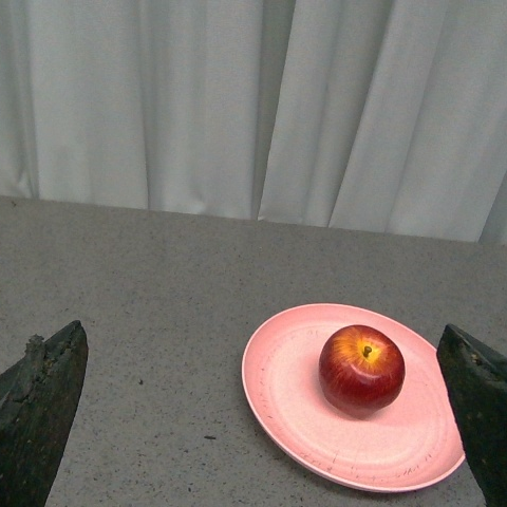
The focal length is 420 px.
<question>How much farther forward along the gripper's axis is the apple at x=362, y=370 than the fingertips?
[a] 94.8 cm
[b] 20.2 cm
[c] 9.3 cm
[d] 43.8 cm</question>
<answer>[b]</answer>
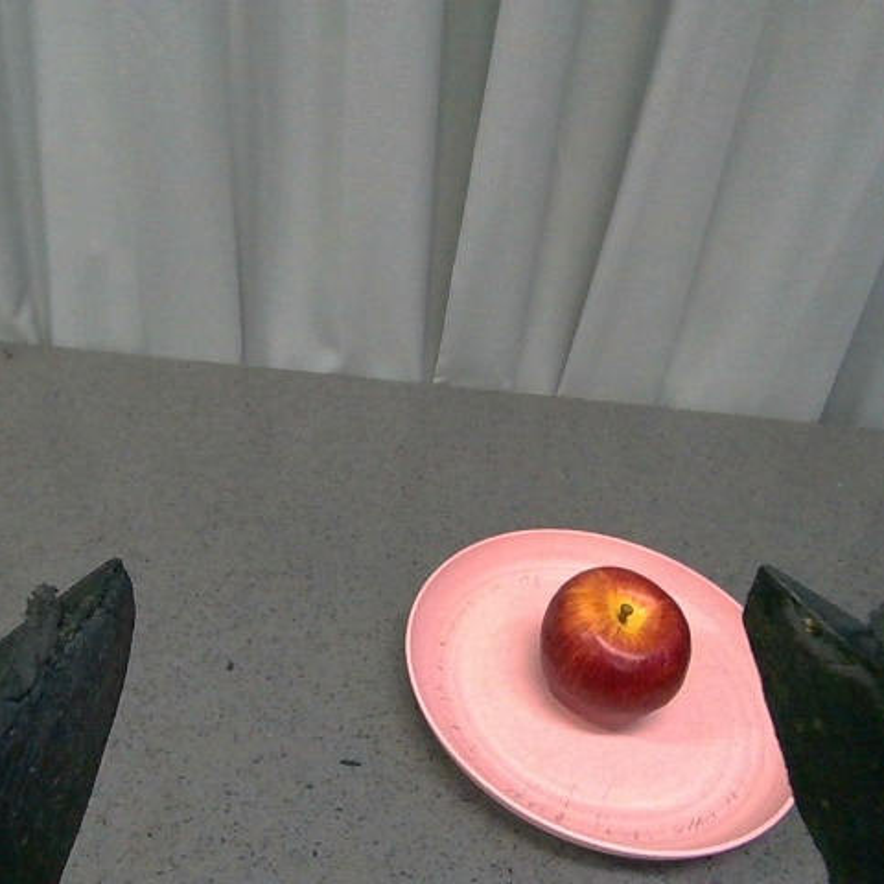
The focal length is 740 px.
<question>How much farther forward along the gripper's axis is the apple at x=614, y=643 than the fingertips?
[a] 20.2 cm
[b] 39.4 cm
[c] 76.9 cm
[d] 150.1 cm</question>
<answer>[a]</answer>
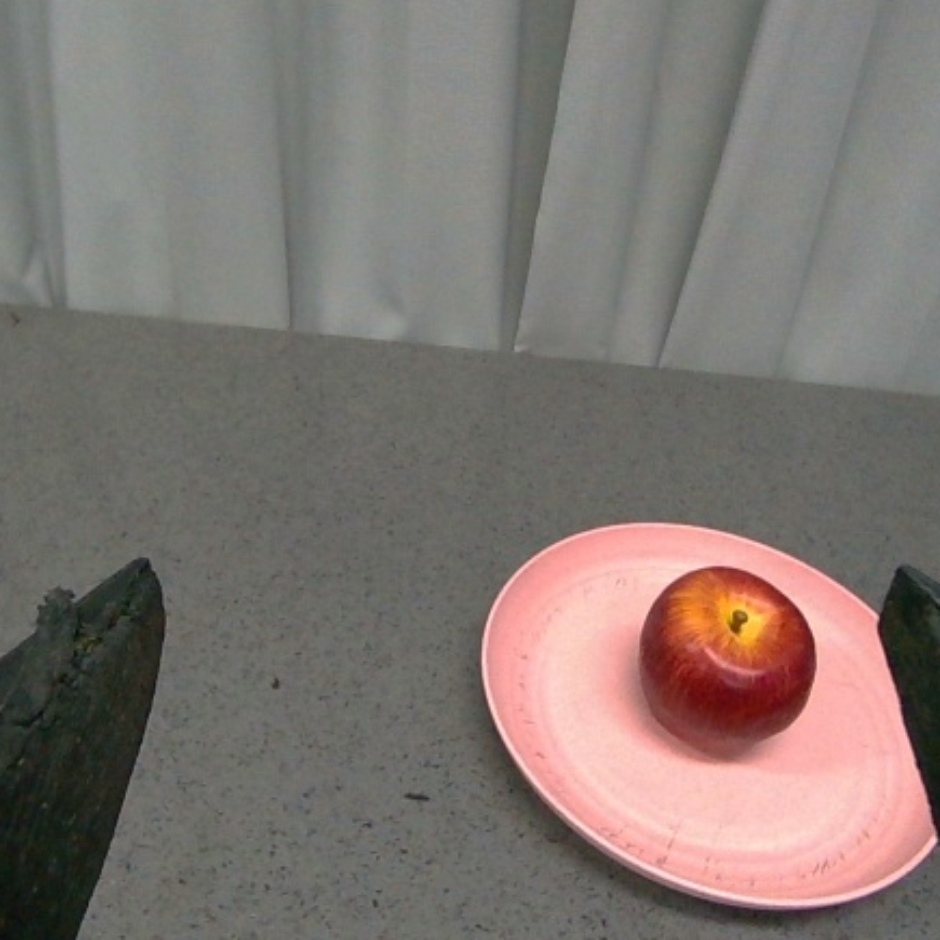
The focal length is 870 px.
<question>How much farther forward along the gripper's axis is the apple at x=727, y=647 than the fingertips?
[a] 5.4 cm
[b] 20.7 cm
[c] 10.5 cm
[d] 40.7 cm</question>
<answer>[b]</answer>
